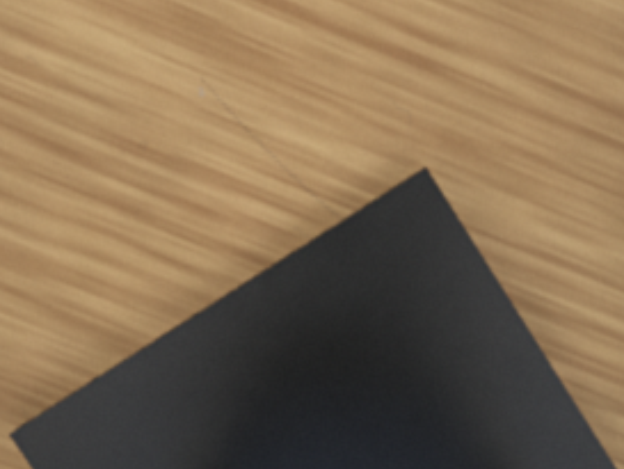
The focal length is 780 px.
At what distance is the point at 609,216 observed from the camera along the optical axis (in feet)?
0.43

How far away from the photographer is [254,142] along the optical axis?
0.439 feet

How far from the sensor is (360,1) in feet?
0.43

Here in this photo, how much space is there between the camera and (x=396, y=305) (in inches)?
5.17

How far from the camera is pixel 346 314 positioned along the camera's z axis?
13.2 centimetres

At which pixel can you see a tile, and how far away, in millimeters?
(350, 458), 134 millimeters

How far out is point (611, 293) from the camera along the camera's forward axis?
0.439 ft

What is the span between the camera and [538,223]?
0.13m

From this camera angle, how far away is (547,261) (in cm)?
13.4
